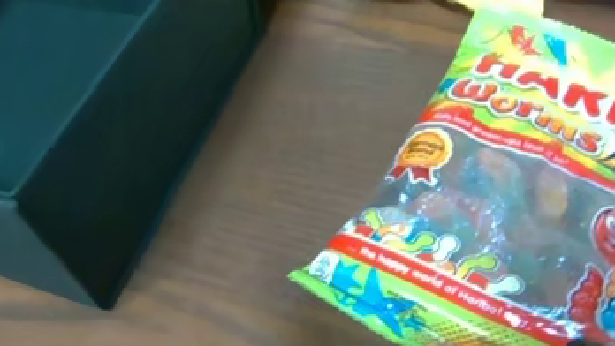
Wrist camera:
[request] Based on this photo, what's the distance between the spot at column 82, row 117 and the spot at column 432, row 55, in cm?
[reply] Roughly 18.8 cm.
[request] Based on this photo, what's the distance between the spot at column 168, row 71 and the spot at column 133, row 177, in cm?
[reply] Roughly 4.7 cm.
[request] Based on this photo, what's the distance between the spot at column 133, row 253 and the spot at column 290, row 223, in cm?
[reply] Roughly 6.9 cm.
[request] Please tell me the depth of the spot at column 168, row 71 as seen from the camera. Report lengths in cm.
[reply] Roughly 24.0 cm.
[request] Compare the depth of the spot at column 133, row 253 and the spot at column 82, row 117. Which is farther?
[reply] The spot at column 133, row 253.
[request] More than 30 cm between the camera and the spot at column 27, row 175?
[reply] No.
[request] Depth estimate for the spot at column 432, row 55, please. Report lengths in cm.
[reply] Roughly 30.7 cm.
